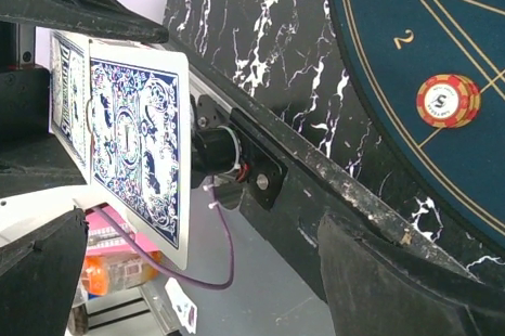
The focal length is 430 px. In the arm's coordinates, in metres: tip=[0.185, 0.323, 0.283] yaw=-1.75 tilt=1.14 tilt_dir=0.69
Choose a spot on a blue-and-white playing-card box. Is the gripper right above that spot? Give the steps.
Blue-and-white playing-card box: at (128, 141)
Spot straight below the gripper: (200, 221)
Offset right in the image ≈ -0.020 m
Offset up in the image ≈ 0.027 m
Image right, in the arm's axes = (cos(yaw), sin(yaw)) = (cos(-1.75), sin(-1.75)) = (-0.178, -0.984)
Image up, in the arm's axes = (-sin(yaw), cos(yaw)) = (0.984, -0.178)
Move = offset right × image right + offset up × image up = -0.020 × (-0.178, -0.984) + 0.027 × (0.984, -0.178) = (0.030, 0.015) m
Goal = tip + move = (0.185, 0.323) + (0.030, 0.015) = (0.215, 0.338) m
Distance to move = √(0.030² + 0.015²) = 0.034 m
Lined up (within 0.02 m)? 0.034 ≥ 0.02, so no
